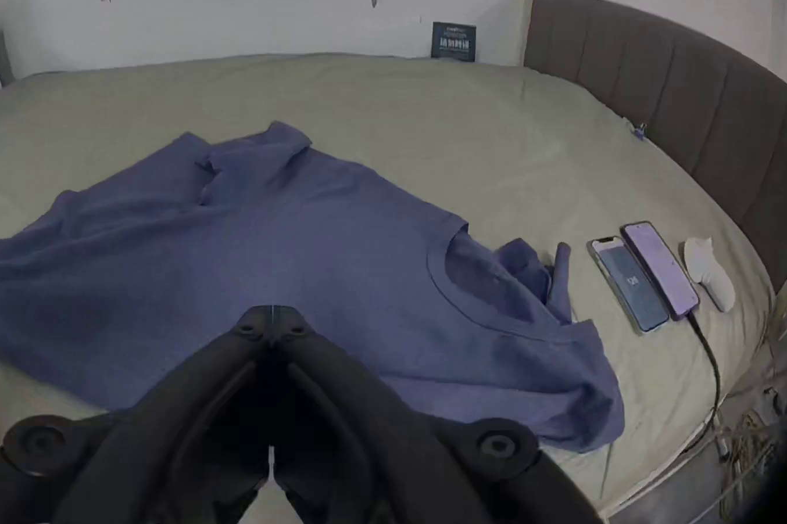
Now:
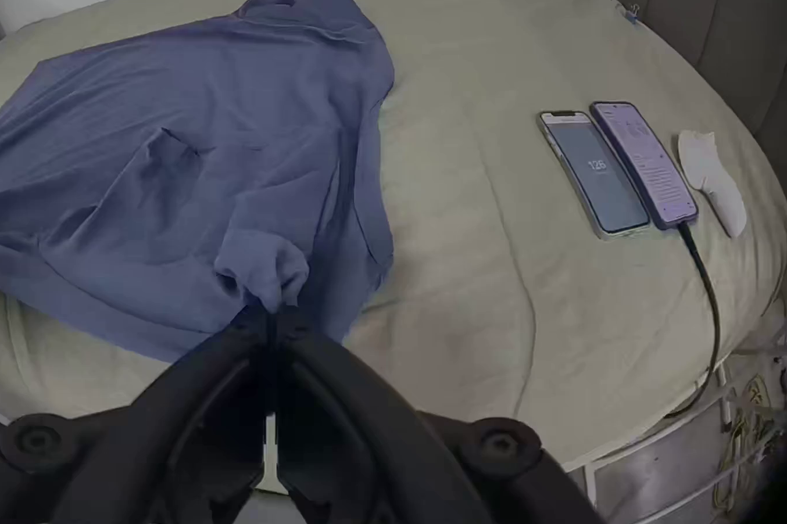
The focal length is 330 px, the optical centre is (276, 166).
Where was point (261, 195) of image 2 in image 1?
[428, 338]
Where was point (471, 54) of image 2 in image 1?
[532, 187]
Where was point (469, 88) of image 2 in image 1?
[538, 222]
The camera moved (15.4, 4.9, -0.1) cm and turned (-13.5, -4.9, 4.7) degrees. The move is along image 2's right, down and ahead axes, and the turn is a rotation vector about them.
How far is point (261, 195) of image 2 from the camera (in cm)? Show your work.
In image 1: (428, 338)
Lens distortion: too large to triangulate
Depth by eye ≈ 22.9 cm
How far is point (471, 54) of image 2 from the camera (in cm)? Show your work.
In image 1: (532, 187)
Lens distortion: too large to triangulate
Depth by eye ≈ 33.8 cm
